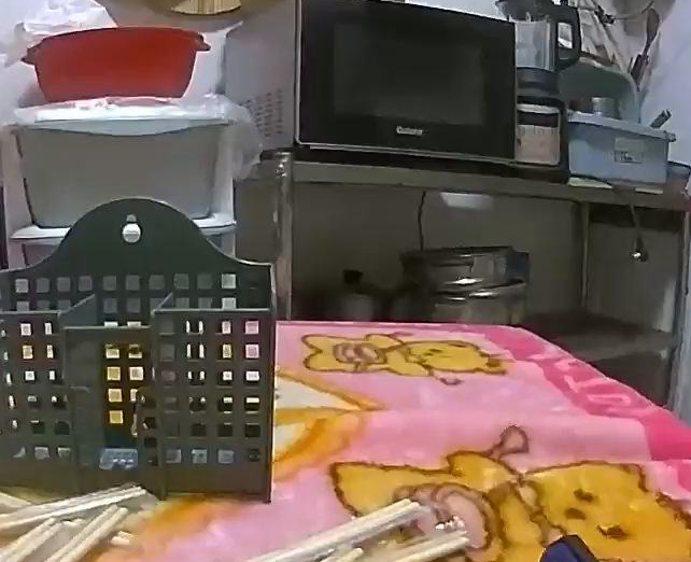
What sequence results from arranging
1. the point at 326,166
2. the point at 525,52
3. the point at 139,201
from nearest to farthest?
1. the point at 139,201
2. the point at 326,166
3. the point at 525,52

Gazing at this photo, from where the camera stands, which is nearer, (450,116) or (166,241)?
(166,241)

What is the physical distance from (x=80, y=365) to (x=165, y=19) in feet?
3.555

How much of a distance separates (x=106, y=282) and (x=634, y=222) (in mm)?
1589

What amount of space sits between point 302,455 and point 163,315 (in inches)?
5.51

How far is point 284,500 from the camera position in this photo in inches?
13.65

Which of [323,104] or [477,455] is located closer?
[477,455]

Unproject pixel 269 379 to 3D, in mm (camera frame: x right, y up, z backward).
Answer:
(-39, -51, -337)

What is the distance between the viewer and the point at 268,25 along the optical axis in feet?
3.621

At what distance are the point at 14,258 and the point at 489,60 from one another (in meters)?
0.834

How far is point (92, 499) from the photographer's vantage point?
310mm

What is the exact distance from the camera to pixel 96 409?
332 mm

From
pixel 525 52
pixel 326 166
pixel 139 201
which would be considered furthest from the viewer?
pixel 525 52

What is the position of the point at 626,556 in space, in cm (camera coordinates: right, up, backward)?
(14.4, -13.1, -28.8)

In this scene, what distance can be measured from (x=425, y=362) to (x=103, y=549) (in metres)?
0.433

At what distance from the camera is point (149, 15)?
1.201m

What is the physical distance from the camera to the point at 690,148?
1.840 meters

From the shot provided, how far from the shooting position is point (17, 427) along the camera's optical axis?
329 mm

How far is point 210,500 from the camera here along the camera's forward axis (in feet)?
1.119

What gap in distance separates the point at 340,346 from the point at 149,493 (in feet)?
1.282

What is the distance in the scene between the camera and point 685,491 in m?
0.361

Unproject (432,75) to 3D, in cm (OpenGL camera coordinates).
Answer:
(14.9, 34.4, -106.6)

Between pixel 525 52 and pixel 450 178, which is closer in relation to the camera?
pixel 450 178
